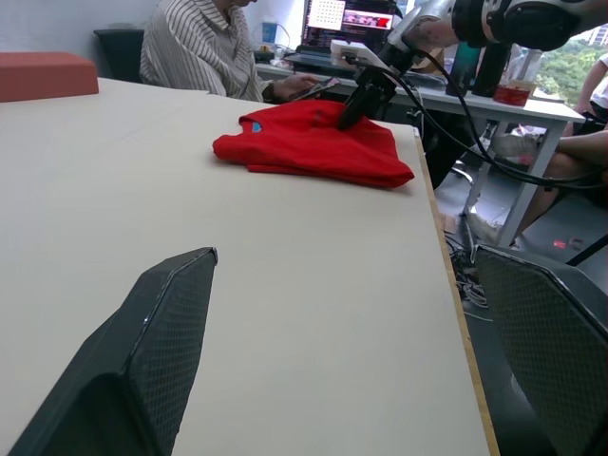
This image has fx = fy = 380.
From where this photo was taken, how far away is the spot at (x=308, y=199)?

The camera is 38.8 cm from the spot at (x=308, y=199).

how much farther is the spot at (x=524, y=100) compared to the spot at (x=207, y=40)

Just about 14.3 cm.

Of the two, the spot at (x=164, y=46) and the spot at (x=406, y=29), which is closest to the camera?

The closer one is the spot at (x=406, y=29).

